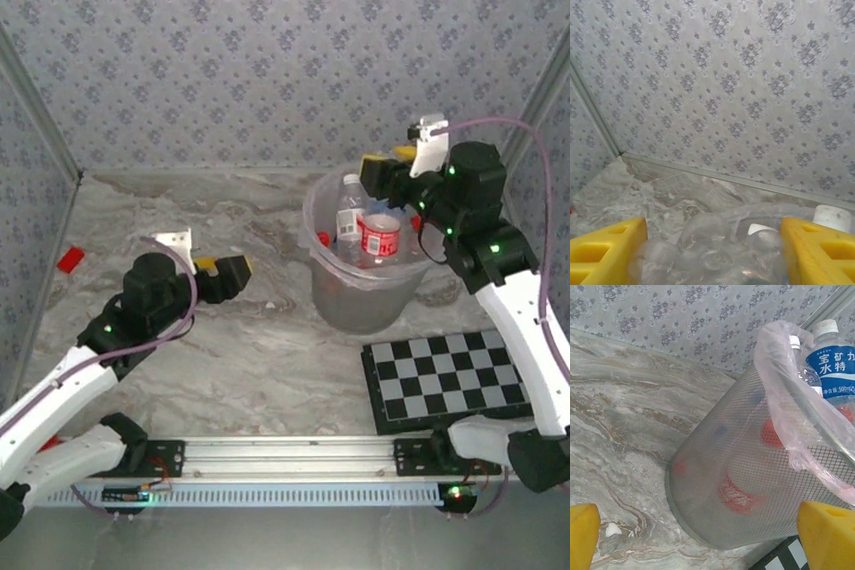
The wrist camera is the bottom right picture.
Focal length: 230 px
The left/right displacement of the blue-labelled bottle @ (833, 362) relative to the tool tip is 16 cm to the right.
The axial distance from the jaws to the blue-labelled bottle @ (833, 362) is 22 cm.
